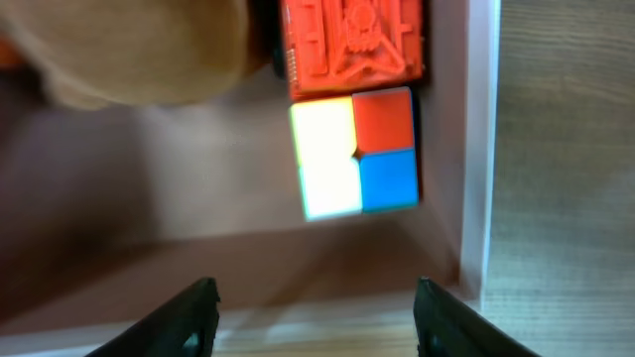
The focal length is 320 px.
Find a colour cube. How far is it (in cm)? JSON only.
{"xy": [353, 129], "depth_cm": 12.8}
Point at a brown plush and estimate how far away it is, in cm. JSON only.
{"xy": [120, 51], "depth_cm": 9.9}
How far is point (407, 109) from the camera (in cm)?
12.7
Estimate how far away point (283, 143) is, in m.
0.180
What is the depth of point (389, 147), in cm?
13.0
